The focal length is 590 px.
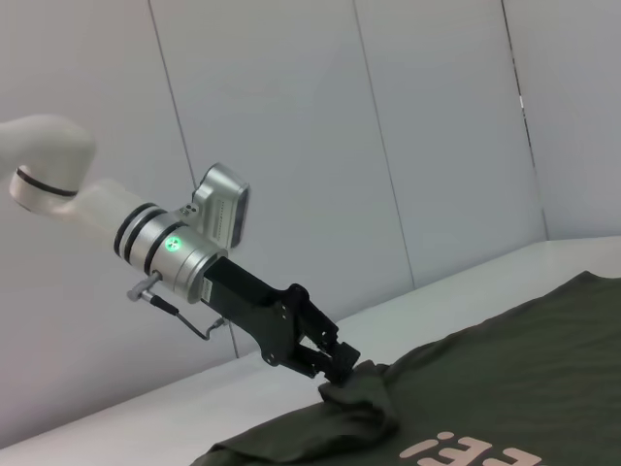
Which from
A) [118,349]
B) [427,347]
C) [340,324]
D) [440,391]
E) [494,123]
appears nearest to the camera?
[440,391]

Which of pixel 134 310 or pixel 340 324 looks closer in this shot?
pixel 134 310

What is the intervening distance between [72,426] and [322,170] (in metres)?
0.56

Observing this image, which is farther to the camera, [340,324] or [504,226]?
[504,226]

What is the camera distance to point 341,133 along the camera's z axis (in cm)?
106.7

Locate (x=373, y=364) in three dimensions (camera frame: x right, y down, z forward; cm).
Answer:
(5.8, 13.2, 60.1)

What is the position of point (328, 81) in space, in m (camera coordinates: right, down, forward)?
(0.022, -0.278, 1.058)

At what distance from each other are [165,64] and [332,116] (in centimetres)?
30.3

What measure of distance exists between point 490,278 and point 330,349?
587mm

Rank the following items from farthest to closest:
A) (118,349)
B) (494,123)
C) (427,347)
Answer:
1. (494,123)
2. (118,349)
3. (427,347)

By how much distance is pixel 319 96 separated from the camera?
1.05 metres

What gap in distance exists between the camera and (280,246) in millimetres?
989

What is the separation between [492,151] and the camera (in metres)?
1.25

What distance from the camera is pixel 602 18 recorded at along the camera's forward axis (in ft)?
3.60

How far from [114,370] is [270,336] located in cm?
39.0

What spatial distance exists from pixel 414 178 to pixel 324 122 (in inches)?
8.74

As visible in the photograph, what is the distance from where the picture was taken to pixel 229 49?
966 mm

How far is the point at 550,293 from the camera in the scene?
828mm

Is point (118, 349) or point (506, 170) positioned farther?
point (506, 170)

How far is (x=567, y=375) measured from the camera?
549mm

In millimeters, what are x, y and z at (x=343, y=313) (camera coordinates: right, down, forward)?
(48, 138, 1043)

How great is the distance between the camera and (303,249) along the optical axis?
3.317ft

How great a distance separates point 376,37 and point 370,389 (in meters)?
0.77
